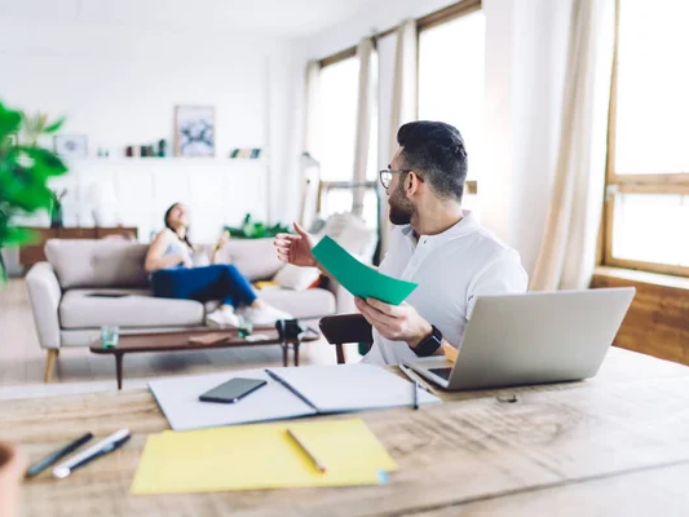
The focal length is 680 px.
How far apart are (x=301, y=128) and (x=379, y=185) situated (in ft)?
8.29

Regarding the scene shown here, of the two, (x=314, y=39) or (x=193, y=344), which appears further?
(x=314, y=39)

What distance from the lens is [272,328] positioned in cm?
435

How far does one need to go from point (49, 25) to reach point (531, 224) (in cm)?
640

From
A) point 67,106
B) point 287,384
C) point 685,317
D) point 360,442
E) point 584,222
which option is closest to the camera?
point 360,442

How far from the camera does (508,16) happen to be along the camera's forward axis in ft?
15.8

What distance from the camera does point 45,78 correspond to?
8210mm

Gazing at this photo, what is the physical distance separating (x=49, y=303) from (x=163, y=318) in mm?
713

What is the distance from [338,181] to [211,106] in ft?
6.85

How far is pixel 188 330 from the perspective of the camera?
4.34 meters

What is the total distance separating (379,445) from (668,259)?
3705 mm

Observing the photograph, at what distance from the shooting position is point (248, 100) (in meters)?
9.15

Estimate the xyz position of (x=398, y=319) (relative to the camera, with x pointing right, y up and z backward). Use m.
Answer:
(0.12, -0.13, -1.48)

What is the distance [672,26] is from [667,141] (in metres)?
0.68

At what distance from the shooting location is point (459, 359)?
127 centimetres

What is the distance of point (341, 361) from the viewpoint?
2.03 meters

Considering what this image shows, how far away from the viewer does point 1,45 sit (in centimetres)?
802

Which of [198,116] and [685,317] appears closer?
[685,317]

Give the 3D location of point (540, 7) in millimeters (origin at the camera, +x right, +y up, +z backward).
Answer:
(1378, 1764, -4823)

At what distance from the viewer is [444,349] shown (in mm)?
1645

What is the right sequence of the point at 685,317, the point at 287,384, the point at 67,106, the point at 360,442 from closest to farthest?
the point at 360,442
the point at 287,384
the point at 685,317
the point at 67,106

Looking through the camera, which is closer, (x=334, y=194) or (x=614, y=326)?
(x=614, y=326)

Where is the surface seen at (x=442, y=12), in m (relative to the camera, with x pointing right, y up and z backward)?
(0.88, 2.20, -6.12)
